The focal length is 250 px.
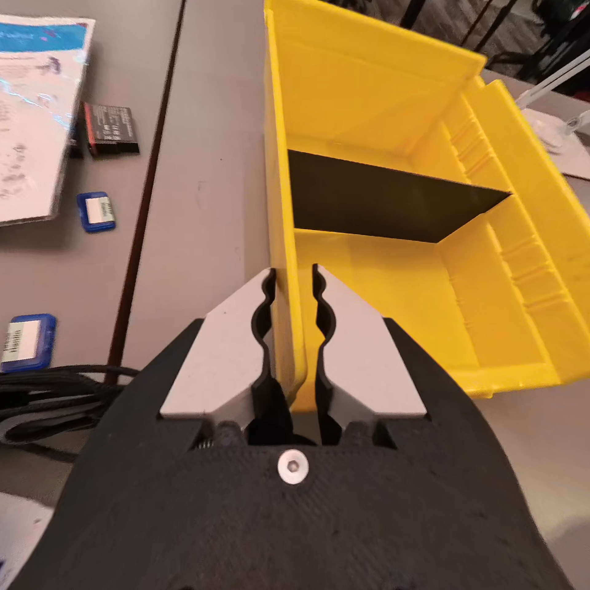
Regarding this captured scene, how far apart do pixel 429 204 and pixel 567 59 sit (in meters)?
2.88

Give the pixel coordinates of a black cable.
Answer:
[48,399]

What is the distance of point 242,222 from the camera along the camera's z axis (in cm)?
22.5

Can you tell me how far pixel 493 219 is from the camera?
208mm

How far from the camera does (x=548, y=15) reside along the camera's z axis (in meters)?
2.01

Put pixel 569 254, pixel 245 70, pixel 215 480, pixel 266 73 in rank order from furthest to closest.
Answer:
pixel 245 70
pixel 266 73
pixel 569 254
pixel 215 480

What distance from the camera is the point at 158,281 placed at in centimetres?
18.9

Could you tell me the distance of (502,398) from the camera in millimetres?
218

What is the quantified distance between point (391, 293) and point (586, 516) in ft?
0.75

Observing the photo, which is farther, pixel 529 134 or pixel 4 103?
pixel 4 103

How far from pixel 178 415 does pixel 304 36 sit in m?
0.28

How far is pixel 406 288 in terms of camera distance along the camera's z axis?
0.23 m

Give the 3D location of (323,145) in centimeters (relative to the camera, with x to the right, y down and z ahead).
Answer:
(3.2, -16.7, 27.6)

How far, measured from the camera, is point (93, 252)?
0.631 feet

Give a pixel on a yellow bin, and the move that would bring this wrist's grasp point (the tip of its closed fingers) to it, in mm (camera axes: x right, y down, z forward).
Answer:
(351, 89), offset (54, -181, 86)

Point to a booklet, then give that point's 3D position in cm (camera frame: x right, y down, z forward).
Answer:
(35,111), at (-22.4, -15.8, 21.4)

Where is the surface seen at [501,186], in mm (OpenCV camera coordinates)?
(169, -89, 203)

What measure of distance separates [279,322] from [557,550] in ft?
0.87

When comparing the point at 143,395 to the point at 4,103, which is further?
the point at 4,103

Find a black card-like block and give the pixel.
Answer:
[111, 129]

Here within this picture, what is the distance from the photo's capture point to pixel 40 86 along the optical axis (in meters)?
0.23

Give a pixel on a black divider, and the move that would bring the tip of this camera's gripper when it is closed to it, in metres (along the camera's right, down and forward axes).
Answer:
(383, 198), offset (0.069, -0.060, 0.041)
